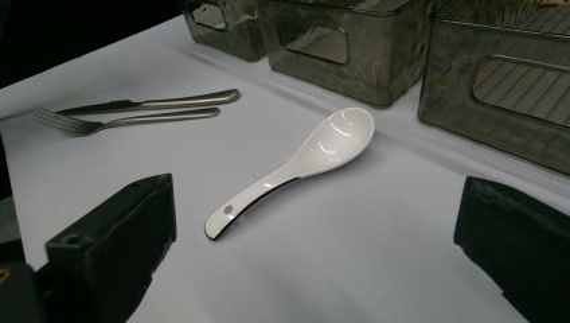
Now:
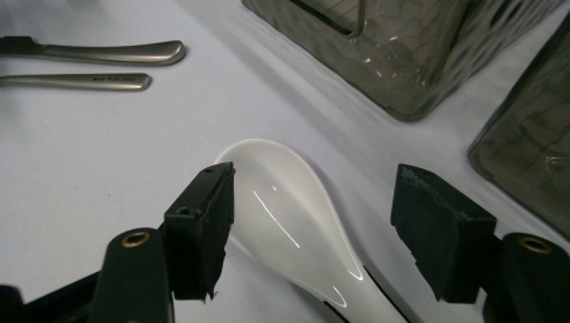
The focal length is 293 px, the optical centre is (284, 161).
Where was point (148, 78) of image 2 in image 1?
[217, 110]
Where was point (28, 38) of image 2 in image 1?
[128, 100]
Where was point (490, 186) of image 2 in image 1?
[431, 129]
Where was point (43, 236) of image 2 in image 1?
hidden
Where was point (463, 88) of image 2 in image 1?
[410, 91]
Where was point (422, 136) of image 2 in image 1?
[391, 114]
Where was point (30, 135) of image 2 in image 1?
[140, 147]
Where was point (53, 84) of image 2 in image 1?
[151, 119]
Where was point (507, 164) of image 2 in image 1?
[435, 112]
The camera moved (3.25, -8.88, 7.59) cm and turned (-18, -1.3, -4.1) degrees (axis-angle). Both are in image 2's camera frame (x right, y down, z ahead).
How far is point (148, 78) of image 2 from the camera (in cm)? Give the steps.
Same point in image 1: (217, 110)
Lens distortion: small
Without the rotation = (217, 110) rotated by (18, 1.3, 4.1) degrees = (224, 1)
Disparity in y = 1 - 78 = -77 px
Pixels from centre = 1 - 161 = -160 px
Depth = (focal length × move down - pixels from centre × move ahead) / disparity = (293 × (-8.88) - (-160) × 7.59) / (-77) = (-2601.84 - (-1214.4)) / (-77) = -1387.44 / (-77) = 18.0 cm
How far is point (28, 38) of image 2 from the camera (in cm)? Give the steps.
Same point in image 1: (128, 100)
Lens distortion: small
Without the rotation = (128, 100) rotated by (18, 1.3, 4.1) degrees = (125, -18)
Disparity in x = 125 - 28 = 97 px
Pixels from centre = 125 - 284 = -159 px
Depth = (focal length × move right - pixels from centre × move ahead) / disparity = (293 × 3.25 - (-159) × 7.59) / 97 = (952.25 - (-1206.81)) / 97 = 2159.06 / 97 = 22.3 cm
